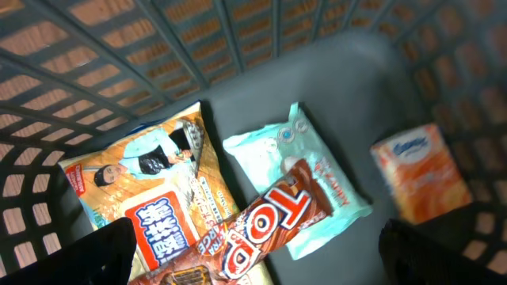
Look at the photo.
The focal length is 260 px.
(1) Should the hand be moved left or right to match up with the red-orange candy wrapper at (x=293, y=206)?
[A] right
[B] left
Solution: [A]
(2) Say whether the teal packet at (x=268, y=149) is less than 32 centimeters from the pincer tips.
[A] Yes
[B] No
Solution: [A]
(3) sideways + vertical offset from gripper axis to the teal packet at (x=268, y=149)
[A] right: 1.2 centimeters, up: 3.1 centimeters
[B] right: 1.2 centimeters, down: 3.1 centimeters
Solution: [B]
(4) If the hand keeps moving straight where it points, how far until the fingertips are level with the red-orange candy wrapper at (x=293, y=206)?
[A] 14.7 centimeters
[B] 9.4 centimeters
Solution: [B]
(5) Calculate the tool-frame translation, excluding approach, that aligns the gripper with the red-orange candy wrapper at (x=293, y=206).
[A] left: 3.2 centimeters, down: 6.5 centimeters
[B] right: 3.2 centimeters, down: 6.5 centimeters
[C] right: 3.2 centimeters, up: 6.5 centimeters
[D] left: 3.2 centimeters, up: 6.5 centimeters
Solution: [B]
